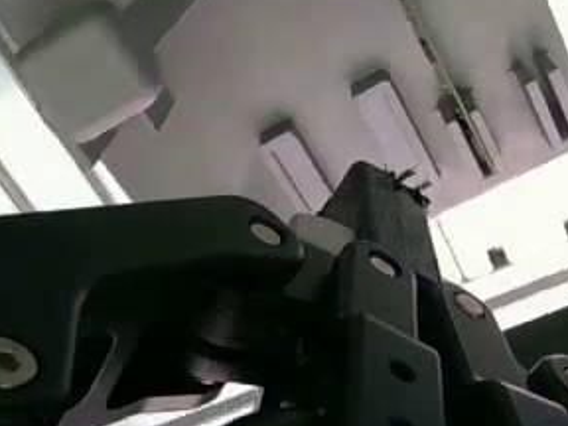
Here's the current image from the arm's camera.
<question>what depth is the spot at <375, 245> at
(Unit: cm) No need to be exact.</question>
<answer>12 centimeters</answer>
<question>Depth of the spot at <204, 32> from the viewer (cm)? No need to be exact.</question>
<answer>34 centimeters</answer>
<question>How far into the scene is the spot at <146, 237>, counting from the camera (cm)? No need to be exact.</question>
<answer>10 centimeters</answer>
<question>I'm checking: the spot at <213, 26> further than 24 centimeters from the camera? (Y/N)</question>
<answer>Y</answer>
